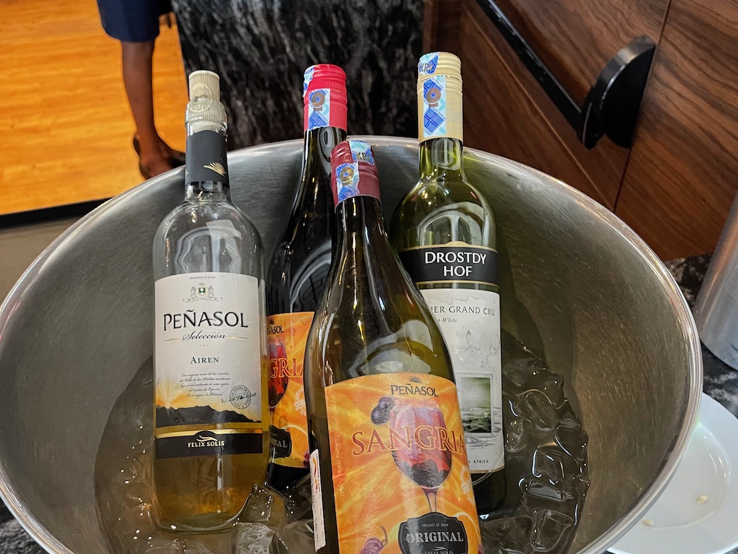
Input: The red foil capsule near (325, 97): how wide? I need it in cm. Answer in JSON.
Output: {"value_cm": 2.9}
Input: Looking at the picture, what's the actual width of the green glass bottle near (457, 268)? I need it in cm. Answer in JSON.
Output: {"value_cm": 6.0}
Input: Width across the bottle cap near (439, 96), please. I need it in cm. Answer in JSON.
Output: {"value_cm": 2.8}
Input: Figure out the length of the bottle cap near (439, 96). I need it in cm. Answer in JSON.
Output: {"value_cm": 5.4}
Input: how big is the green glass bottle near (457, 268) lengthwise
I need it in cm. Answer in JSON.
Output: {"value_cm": 29.4}
